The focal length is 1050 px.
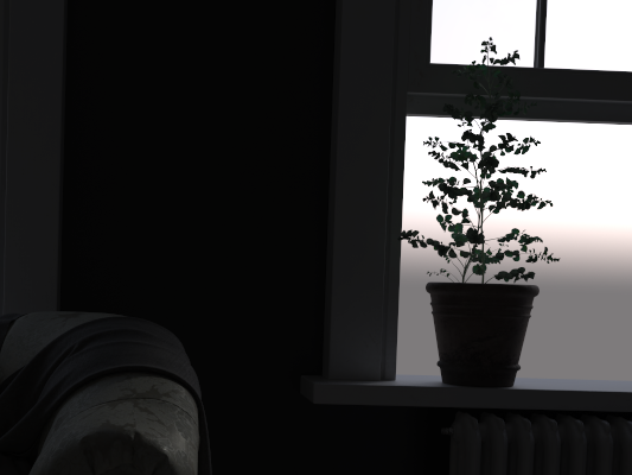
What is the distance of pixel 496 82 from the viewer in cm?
376

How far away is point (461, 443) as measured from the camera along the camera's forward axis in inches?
138

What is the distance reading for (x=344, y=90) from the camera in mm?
3648

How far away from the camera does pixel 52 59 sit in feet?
11.5

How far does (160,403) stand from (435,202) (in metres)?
1.60

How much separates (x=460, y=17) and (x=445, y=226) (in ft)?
2.35

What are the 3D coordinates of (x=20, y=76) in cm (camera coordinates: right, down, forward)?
(-98, -54, 348)

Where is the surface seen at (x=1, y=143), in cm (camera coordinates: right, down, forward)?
(-106, -32, 350)

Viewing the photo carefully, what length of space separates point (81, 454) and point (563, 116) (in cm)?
244

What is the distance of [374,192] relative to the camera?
12.0ft

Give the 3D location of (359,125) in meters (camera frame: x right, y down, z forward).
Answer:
(0.14, -0.38, 3.65)

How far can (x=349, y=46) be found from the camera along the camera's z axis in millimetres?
3656

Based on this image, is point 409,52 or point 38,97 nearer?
point 38,97

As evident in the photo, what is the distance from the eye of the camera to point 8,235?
136 inches

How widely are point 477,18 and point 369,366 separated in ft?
4.11

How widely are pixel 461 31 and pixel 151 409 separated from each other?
2114 mm

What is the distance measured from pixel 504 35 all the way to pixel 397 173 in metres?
0.61

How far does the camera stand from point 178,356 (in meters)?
2.47

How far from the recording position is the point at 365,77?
12.0 feet
